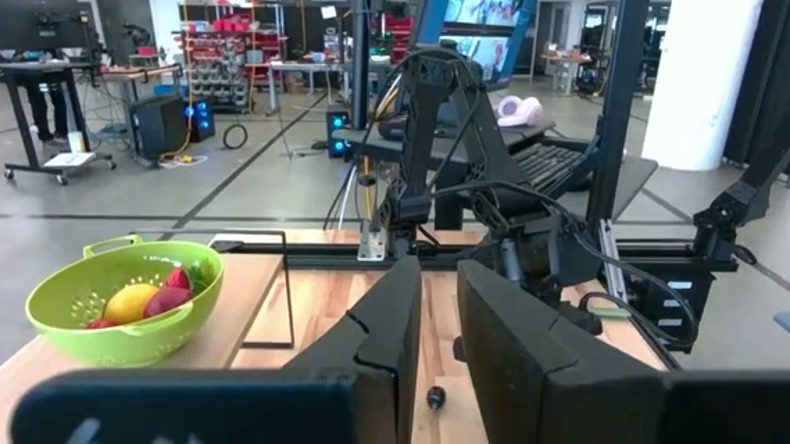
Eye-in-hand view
the lemon L/R: left
axial distance tip to the lemon (inches): 9.2
